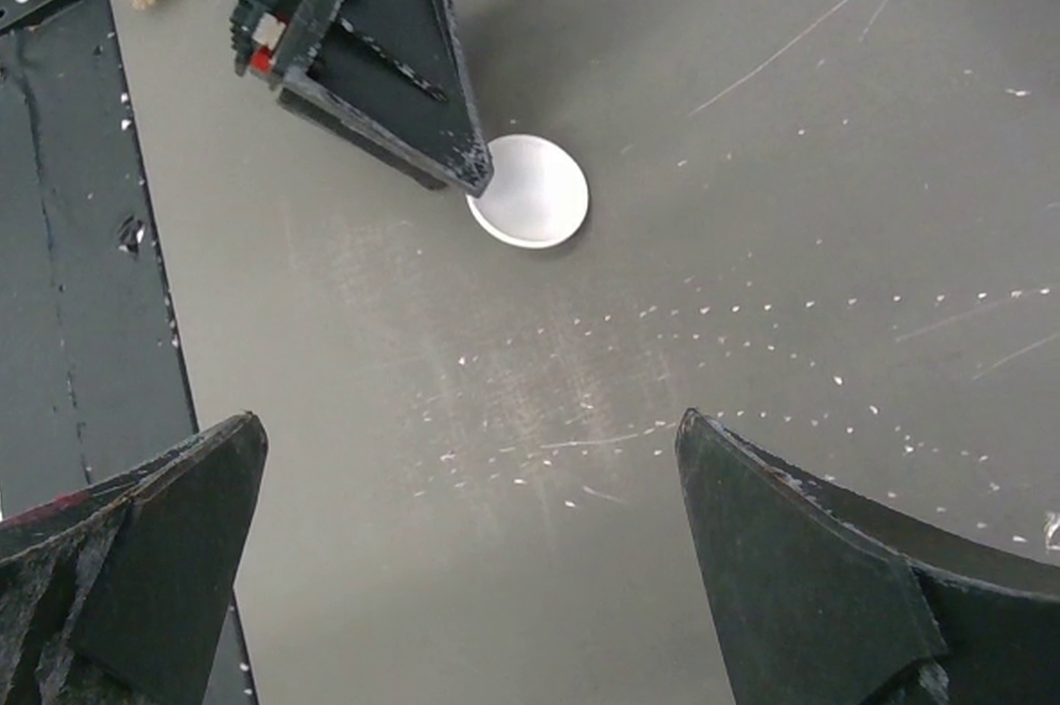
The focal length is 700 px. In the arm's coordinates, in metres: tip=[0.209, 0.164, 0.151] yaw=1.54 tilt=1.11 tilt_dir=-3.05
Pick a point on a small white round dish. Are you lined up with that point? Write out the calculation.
Small white round dish: at (536, 199)
Where the gripper would land if lowered vertically: (561, 465)
Gap right in the image: about -0.006 m
Gap up in the image: about 0.112 m
Image right, in the arm's axes = (cos(yaw), sin(yaw)) = (cos(1.54), sin(1.54)) = (0.031, 1.000)
Image up, in the arm's axes = (-sin(yaw), cos(yaw)) = (-1.000, 0.031)
Move = gap right * image right + gap up * image up = -0.006 * (0.031, 1.000) + 0.112 * (-1.000, 0.031) = (-0.112, -0.003) m
New position = tip + move = (0.209, 0.164) + (-0.112, -0.003) = (0.097, 0.161) m
Distance to move = sqrt((-0.112)^2 + (-0.003)^2) = 0.112 m
Lined up (within 0.02 m)? 0.112 >= 0.02, so no
